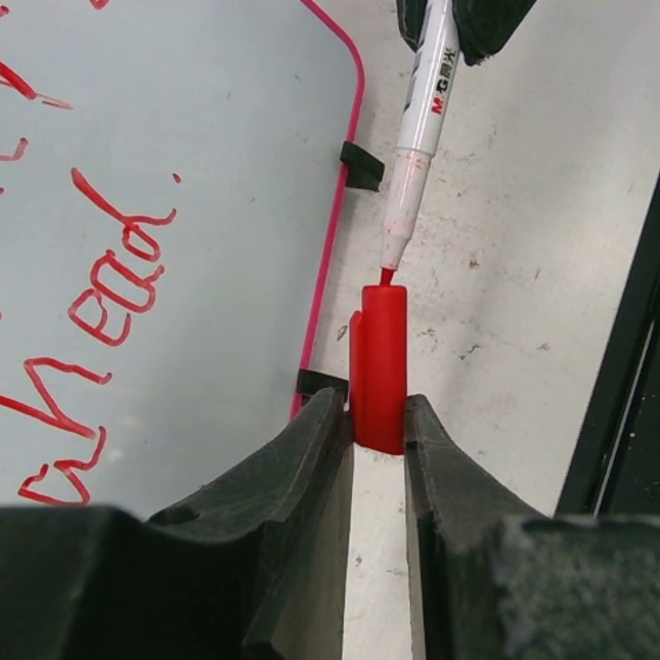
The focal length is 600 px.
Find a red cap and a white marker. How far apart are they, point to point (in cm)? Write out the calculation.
Red cap: at (380, 322), depth: about 13.5 cm
White marker: at (436, 55), depth: about 13.3 cm
Difference across the image: about 6.1 cm
Depth difference = 13.5 - 13.3 = 0.2 cm
Distance = sqrt(difference across the image^2 + depth difference^2) = sqrt(6.1^2 + 0.2^2) = 6.1 cm
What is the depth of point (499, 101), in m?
0.421
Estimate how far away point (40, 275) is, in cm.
22.5
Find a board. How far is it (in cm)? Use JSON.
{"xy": [80, 175], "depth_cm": 23.8}
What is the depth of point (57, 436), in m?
0.227
